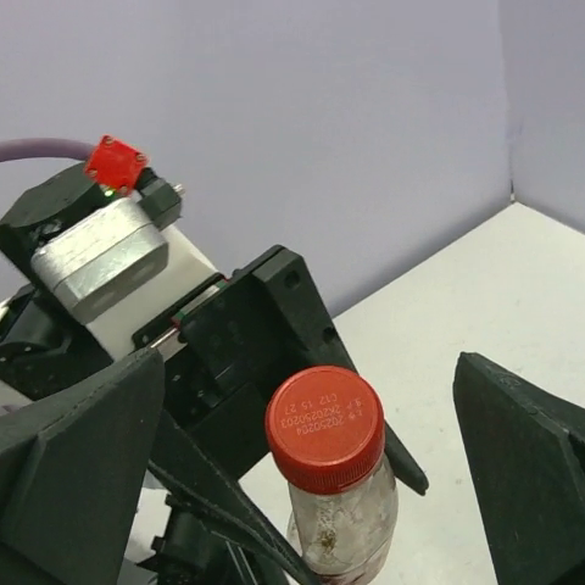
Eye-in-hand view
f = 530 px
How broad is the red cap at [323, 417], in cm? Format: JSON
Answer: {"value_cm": 3.9}
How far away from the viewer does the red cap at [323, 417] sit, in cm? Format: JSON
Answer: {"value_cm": 17.5}
